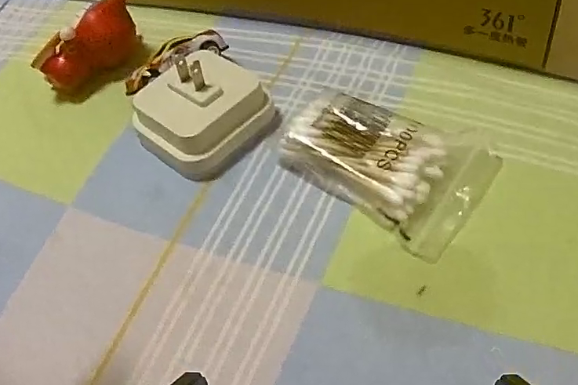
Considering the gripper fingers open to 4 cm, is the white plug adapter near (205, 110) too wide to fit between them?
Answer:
Yep.
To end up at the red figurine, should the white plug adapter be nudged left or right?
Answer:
left
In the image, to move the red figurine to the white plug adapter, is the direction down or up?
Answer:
down
